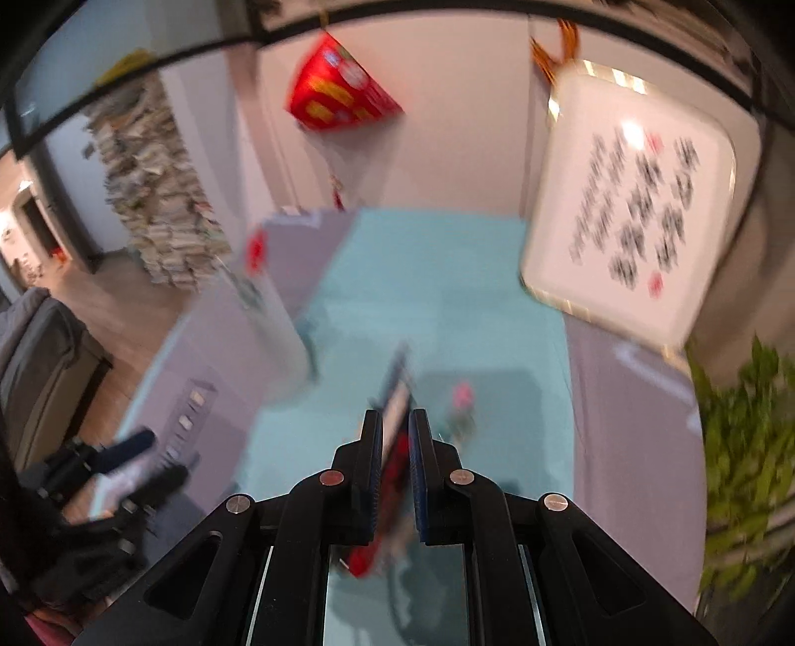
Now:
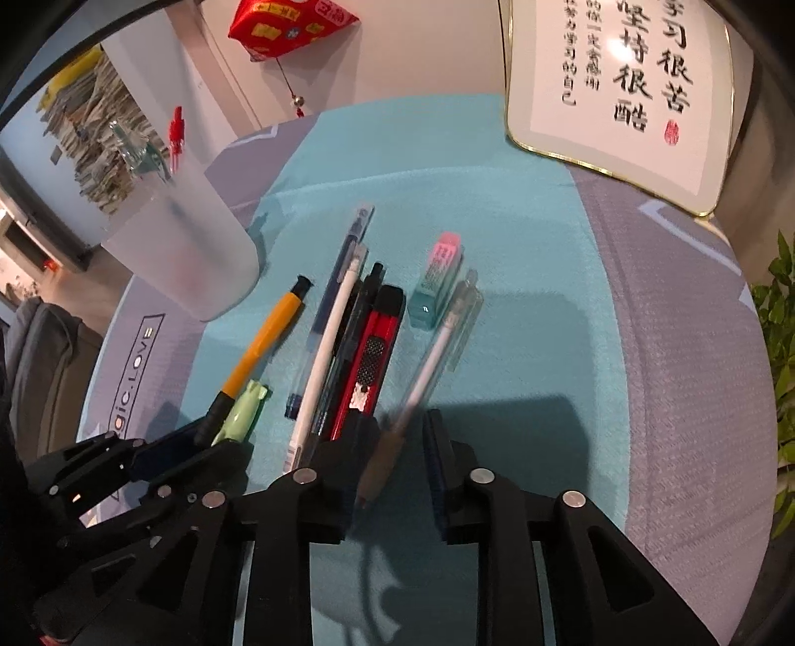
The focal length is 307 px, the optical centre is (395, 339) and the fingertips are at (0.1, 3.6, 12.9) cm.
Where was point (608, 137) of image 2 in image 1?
[602, 290]
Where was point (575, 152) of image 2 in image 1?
[572, 301]
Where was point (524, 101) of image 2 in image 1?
[539, 251]
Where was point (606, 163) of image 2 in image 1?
[595, 311]
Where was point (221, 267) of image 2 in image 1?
[278, 366]
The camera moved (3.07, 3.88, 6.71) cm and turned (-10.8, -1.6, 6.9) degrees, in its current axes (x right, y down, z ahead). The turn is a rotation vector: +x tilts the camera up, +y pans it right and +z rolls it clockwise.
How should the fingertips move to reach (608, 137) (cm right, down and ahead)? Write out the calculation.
In image 1: (602, 290)
Lens distortion: too large to triangulate
Depth ~ 15.0 cm
Right of the camera ~ 16.1 cm
Down from the camera ~ -15.2 cm
Offset = (right, down, depth) - fingertips = (16.1, -15.2, 15.0) - (0.1, 3.6, 12.9) = (16.0, -18.8, 2.1) cm
Between the fingers? no
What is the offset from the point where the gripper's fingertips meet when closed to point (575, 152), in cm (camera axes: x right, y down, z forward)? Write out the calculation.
In image 1: (572, 301)
Lens distortion: too large to triangulate
Depth ~ 17.3 cm
Right of the camera ~ 13.9 cm
Down from the camera ~ -14.4 cm
Offset = (right, down, depth) - fingertips = (13.9, -14.4, 17.3) - (0.1, 3.6, 12.9) = (13.8, -18.0, 4.4) cm
Between the fingers? no
